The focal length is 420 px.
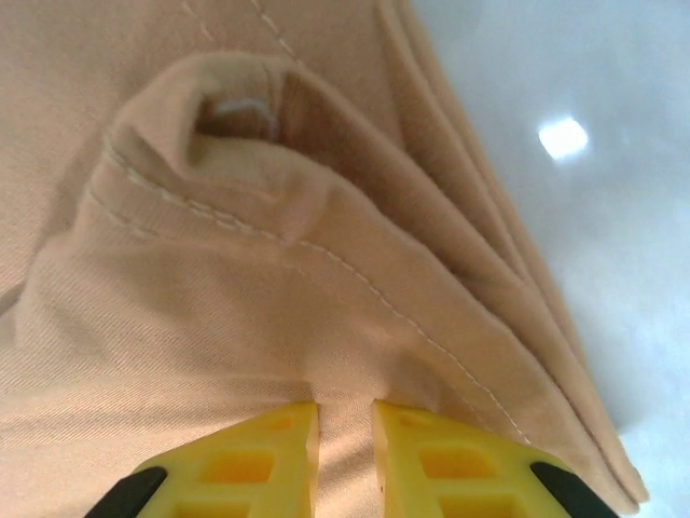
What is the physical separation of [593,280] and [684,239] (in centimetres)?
1.4

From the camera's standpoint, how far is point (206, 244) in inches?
2.55

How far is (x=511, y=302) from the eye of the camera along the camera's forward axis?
69 millimetres

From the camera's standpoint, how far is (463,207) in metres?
0.06

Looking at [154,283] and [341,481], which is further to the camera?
[341,481]

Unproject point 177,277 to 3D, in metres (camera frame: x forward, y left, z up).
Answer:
(0.068, 0.026, -0.003)

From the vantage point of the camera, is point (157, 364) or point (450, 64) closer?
point (450, 64)

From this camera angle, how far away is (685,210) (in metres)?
0.06

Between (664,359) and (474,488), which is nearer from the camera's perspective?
(474,488)

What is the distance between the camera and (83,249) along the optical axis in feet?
0.22

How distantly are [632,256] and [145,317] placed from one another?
8.1cm

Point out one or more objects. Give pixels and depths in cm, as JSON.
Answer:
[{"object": "stitched hem", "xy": [356, 286], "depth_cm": 6.7}, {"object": "tan-orange t-shirt", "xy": [183, 313], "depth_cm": 7.2}]

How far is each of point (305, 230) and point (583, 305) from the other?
51 millimetres

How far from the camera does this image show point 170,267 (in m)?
0.07

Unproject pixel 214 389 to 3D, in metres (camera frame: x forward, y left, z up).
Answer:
(0.081, 0.024, -0.025)

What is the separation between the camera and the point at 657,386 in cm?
8.7

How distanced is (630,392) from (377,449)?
0.06 meters

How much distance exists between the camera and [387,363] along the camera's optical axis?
7.6 cm
